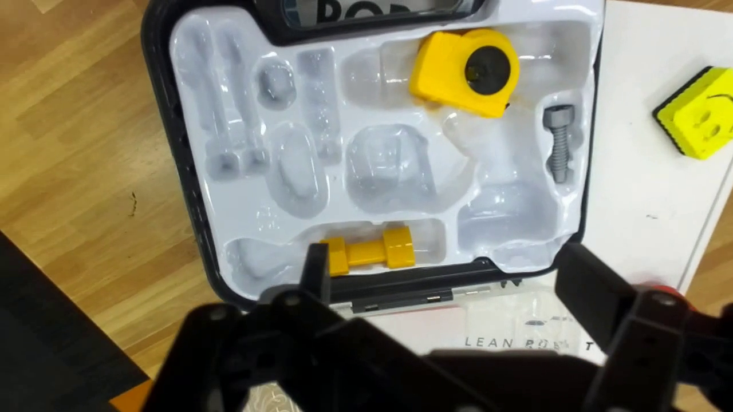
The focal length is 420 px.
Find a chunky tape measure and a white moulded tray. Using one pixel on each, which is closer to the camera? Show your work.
Chunky tape measure: pixel (441, 74), depth ~ 27.1 cm
White moulded tray: pixel (446, 166), depth ~ 30.6 cm
Comparison: 27.1 < 30.6
Closer: chunky tape measure
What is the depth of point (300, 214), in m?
0.299
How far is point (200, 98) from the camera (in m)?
0.271
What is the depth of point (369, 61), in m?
0.273
